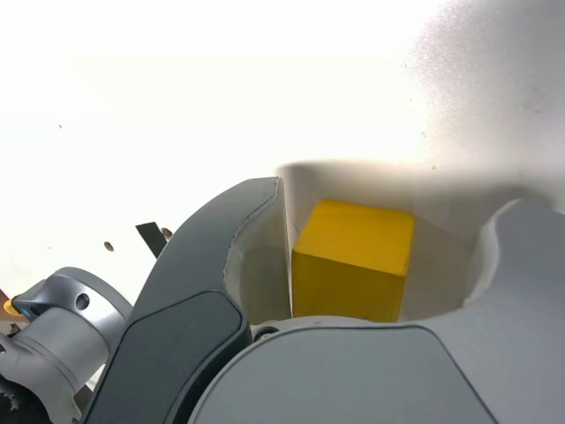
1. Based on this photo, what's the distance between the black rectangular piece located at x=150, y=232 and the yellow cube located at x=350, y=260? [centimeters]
14.7 centimeters.
